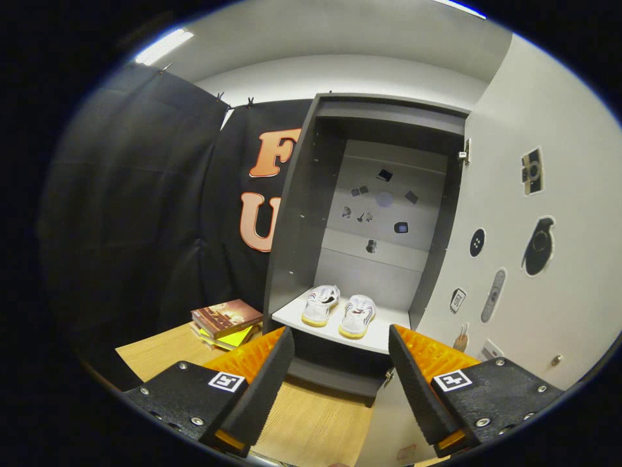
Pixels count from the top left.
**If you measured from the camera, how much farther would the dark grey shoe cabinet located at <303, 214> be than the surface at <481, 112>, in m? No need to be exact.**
0.32 metres

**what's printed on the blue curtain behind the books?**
the curtain is black, with orange letters

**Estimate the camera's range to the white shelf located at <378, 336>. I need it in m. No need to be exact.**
0.44 metres

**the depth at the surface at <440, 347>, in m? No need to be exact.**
0.09 metres

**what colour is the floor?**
the floor is a light wood brown.

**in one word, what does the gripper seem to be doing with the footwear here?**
storing

